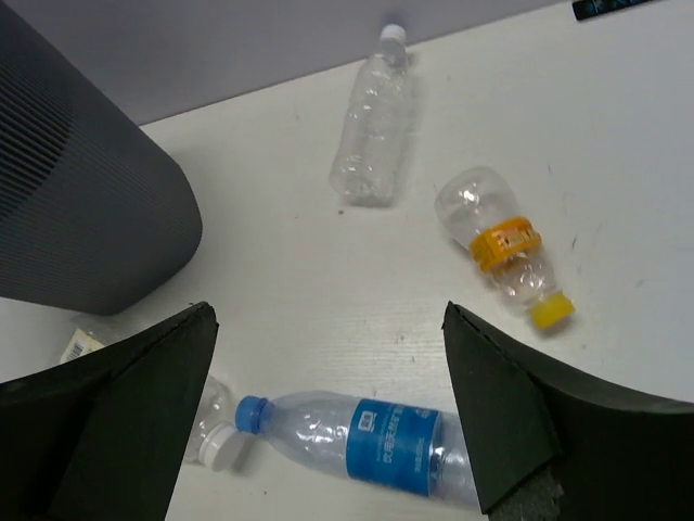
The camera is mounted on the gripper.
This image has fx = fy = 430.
1. Tell me the gap between the fingertips and the blue-label bottle seen at [382, 440].
about 8.1 inches
